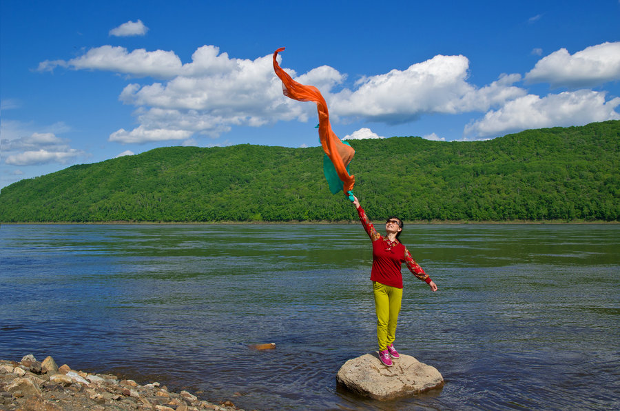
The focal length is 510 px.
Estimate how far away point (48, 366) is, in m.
8.648
